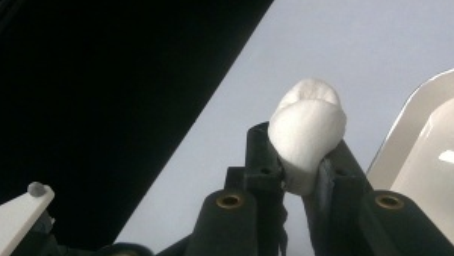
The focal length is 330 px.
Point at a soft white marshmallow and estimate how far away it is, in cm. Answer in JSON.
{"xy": [306, 129], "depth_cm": 8.8}
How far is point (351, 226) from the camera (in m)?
0.081
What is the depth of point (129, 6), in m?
0.727
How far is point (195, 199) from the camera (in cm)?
36.7
